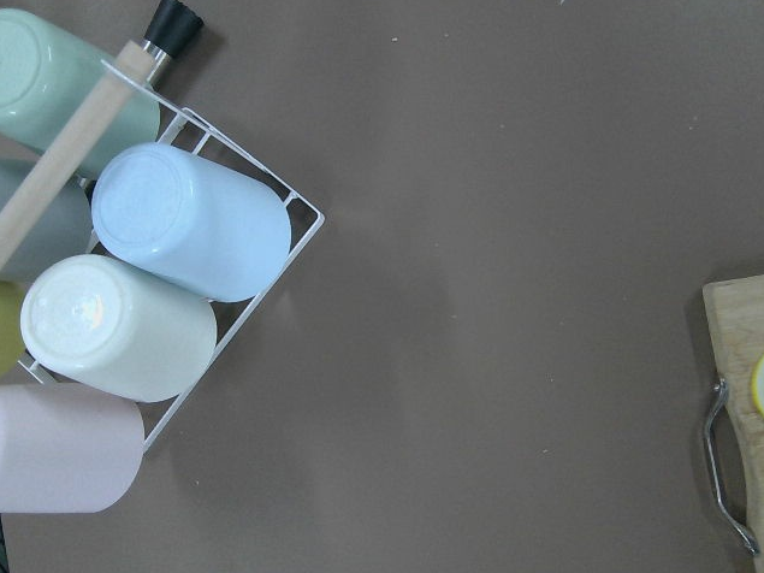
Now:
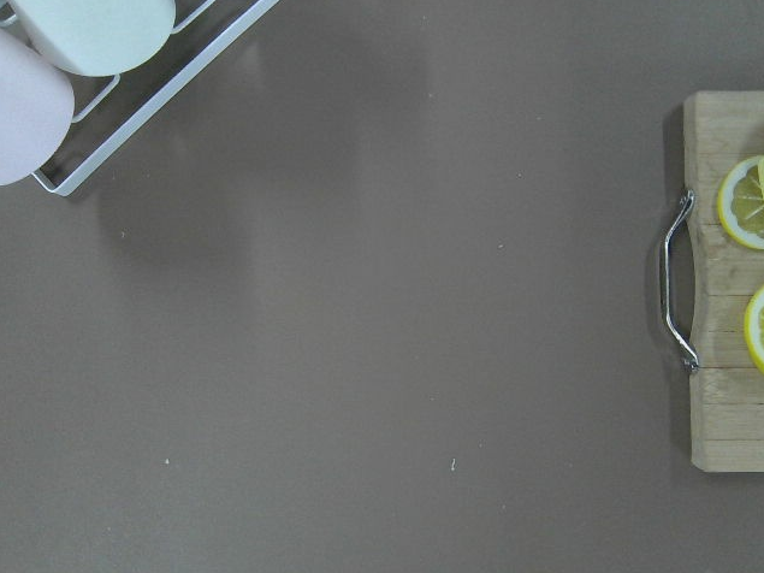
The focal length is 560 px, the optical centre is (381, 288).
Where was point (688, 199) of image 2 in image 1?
[722, 388]
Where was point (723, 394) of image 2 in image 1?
out of view
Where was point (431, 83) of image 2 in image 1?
[453, 304]
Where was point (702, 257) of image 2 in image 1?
[745, 444]
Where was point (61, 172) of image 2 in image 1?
hidden
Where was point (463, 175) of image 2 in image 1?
[497, 387]
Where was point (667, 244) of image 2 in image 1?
[708, 432]
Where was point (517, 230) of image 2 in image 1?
[558, 433]
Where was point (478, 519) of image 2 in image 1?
out of view
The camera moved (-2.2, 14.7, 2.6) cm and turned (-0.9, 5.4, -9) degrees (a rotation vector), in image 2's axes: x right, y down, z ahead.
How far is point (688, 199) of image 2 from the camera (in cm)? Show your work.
Same point in image 1: (722, 388)
Lens distortion: small
With the camera's turn undone = (722, 388) rotated by (0.9, -5.4, 9) degrees = (635, 420)
Shift in y = 420 − 199 = 221 px
Pixels from centre = 420 − 288 = 132 px
Depth = (focal length × move down − pixels from centre × move ahead) / shift = (560 × 14.7 − 132 × 2.6) / 221 = (8232 − 343.2) / 221 = 7888.8 / 221 = 35.7 cm
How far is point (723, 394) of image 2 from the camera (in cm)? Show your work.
Same point in image 1: out of view, so can't triangulate
Depth ≈ 34.8 cm
